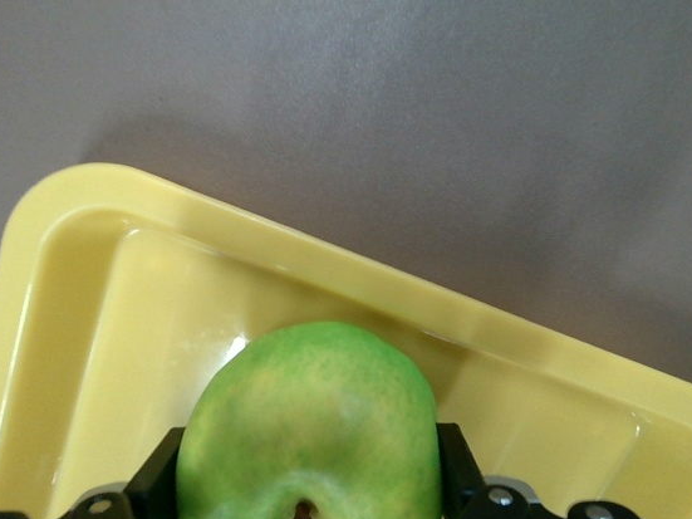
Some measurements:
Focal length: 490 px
The range from the camera to the surface at [636, 250] is 17.5 cm.
In camera coordinates, the surface at [523, 125] has a depth of 16.6 cm.
The difference in camera distance, the tray floor @ [129, 337] minus the apple @ [310, 444], is 6.7 cm.
